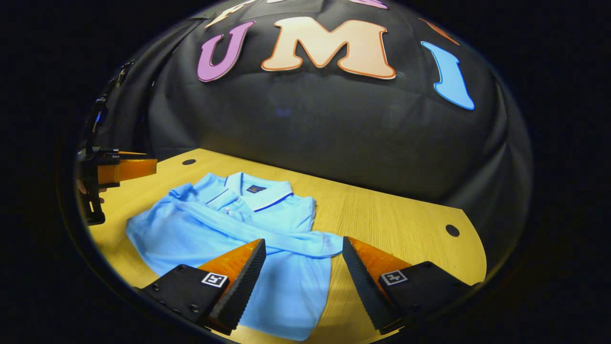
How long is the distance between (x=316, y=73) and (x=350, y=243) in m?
0.418

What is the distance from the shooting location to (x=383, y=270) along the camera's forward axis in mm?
76

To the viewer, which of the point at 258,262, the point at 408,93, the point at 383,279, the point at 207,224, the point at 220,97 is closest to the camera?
the point at 383,279

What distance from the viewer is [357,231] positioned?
0.256 meters

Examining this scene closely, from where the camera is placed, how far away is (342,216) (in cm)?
29.5

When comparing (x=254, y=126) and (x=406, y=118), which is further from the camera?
(x=254, y=126)

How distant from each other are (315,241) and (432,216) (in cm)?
33.8

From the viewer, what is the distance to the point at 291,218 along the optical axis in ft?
0.861

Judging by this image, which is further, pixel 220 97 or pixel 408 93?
pixel 220 97

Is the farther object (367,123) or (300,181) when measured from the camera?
(300,181)

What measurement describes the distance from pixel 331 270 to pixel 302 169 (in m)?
0.339

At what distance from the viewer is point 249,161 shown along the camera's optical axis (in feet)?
1.688

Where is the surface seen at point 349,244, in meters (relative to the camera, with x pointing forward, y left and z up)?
(0.132, -0.042, -0.076)

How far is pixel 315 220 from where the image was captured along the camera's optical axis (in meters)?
0.277

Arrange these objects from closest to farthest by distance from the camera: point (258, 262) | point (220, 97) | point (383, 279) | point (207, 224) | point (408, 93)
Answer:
point (383, 279) < point (258, 262) < point (207, 224) < point (408, 93) < point (220, 97)

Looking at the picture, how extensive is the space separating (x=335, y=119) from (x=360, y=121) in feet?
0.210

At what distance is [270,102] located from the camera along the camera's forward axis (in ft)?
1.247

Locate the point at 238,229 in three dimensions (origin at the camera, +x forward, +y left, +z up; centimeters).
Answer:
(21.4, 10.8, -9.7)

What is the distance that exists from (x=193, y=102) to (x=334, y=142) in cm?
59.2

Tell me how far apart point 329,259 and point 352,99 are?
387mm

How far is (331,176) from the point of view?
445 mm

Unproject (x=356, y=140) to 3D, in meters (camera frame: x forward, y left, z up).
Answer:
(0.372, -0.131, 0.105)

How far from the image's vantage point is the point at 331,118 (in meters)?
0.362
